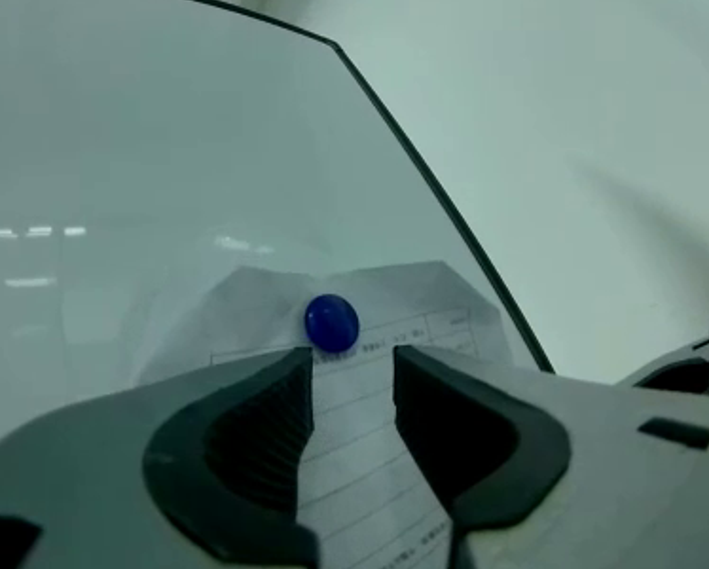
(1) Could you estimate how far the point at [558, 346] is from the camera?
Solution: 24.7 in
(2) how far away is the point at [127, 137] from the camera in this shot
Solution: 4.8 in
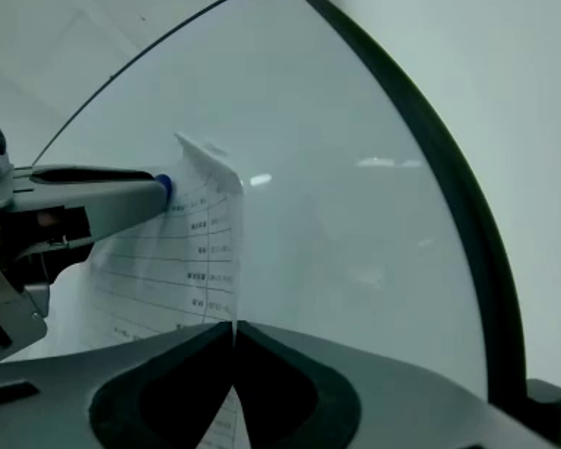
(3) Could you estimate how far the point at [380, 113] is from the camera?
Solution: 5.1 in
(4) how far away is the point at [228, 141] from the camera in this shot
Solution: 6.3 in
